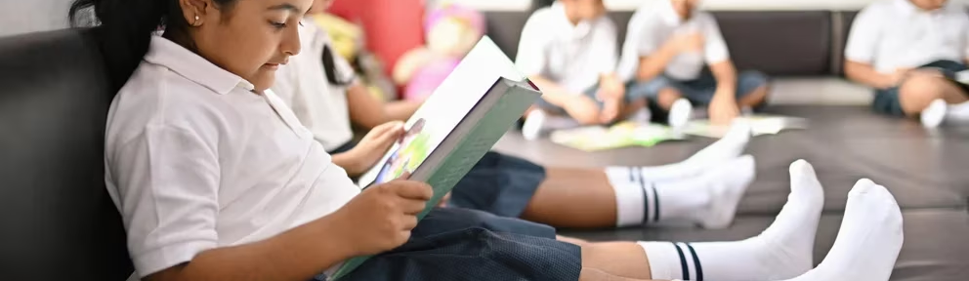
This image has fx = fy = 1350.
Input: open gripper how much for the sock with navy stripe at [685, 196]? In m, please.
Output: Around 0.07 metres.
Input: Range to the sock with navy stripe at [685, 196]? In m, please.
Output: Around 1.97 metres.
